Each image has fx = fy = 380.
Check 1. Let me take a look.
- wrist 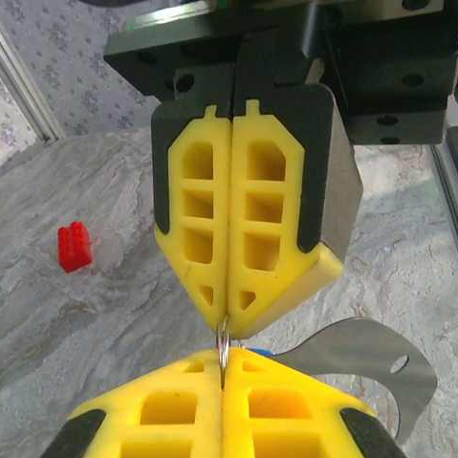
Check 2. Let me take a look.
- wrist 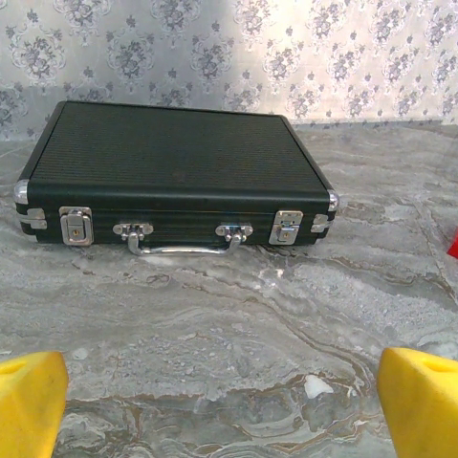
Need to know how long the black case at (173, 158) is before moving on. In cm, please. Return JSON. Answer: {"answer_cm": 28.9}
